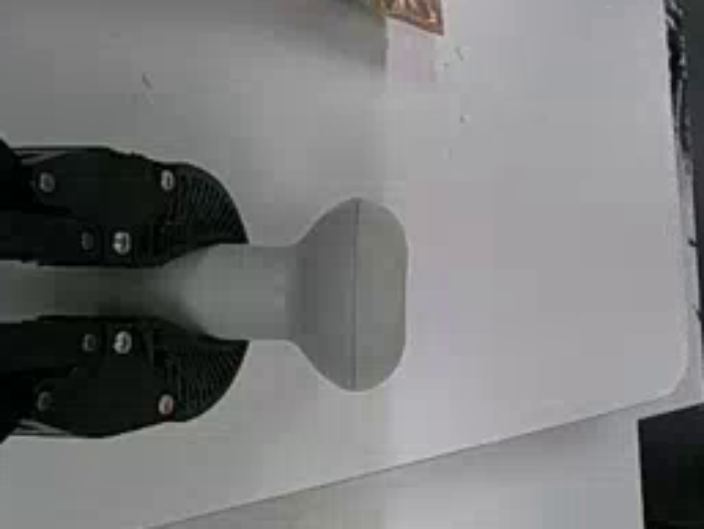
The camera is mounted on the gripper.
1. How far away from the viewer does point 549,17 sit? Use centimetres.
37.4 centimetres.
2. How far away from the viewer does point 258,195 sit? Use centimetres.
26.9 centimetres.
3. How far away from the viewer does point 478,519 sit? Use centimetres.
35.6 centimetres.
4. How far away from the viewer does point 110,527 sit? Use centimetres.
22.9 centimetres.
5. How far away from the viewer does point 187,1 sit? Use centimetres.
26.1 centimetres.
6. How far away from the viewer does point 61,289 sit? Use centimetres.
21.1 centimetres.
